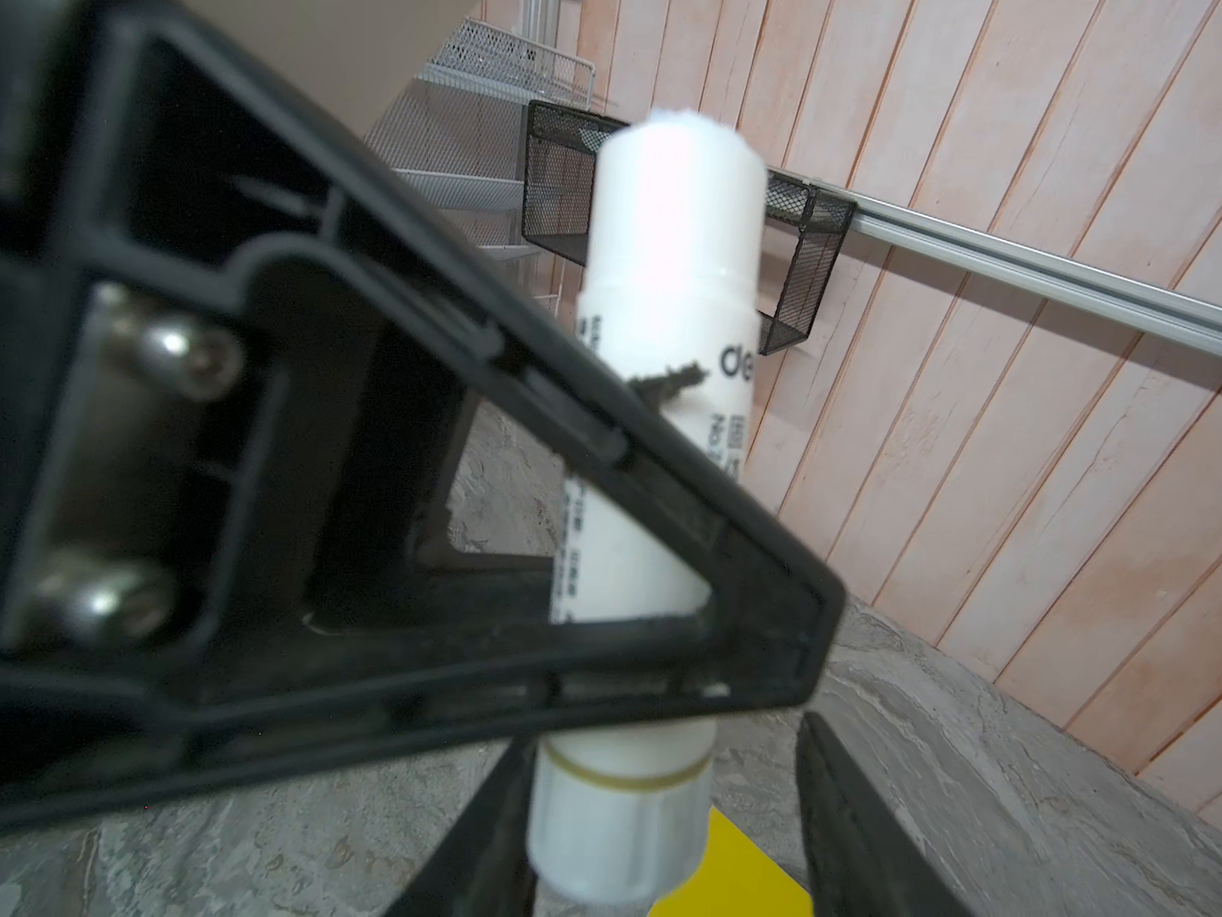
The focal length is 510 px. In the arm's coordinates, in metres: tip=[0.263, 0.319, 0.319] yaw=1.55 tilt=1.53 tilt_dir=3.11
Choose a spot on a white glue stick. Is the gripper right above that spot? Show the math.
White glue stick: at (664, 262)
Spot straight below the gripper: (666, 742)
Gap right in the picture ≈ -0.016 m
Gap up in the picture ≈ 0.008 m
Picture right, in the arm's axes = (cos(yaw), sin(yaw)) = (cos(1.55), sin(1.55)) = (0.021, 1.000)
Picture up, in the arm's axes = (-sin(yaw), cos(yaw)) = (-1.000, 0.021)
Move = gap right × picture right + gap up × picture up = -0.016 × (0.021, 1.000) + 0.008 × (-1.000, 0.021) = (-0.008, -0.016) m
Goal = tip + move = (0.263, 0.319) + (-0.008, -0.016) = (0.255, 0.303) m
Distance to move = √((-0.008)² + (-0.016)²) = 0.018 m
Lined up (within 0.02 m)? 0.018 < 0.02, so yes
